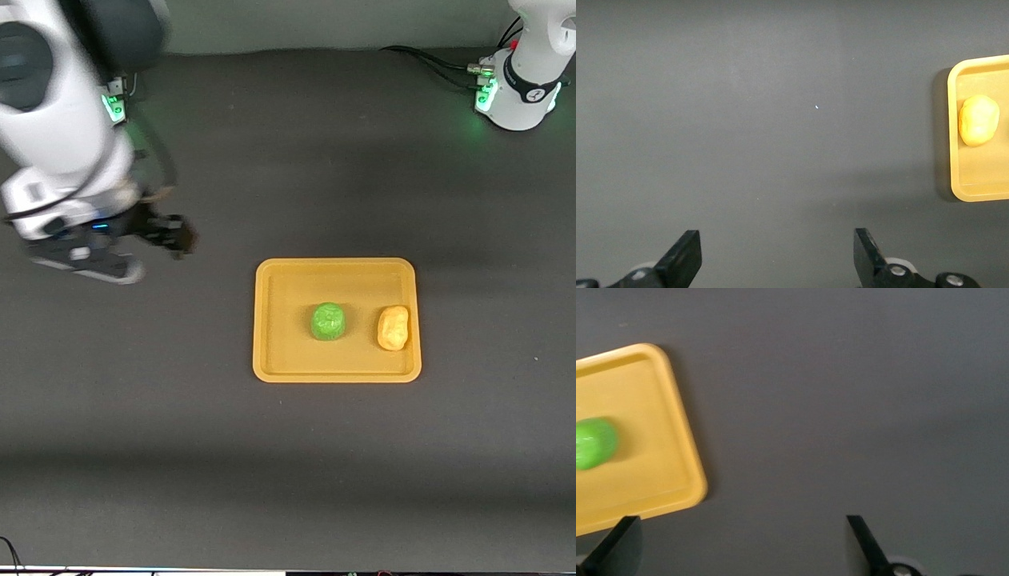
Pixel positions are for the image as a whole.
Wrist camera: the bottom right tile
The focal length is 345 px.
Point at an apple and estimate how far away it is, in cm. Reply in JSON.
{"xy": [589, 445], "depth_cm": 48.7}
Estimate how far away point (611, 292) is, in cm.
50.9
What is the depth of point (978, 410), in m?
0.56
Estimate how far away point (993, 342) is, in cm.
54.3
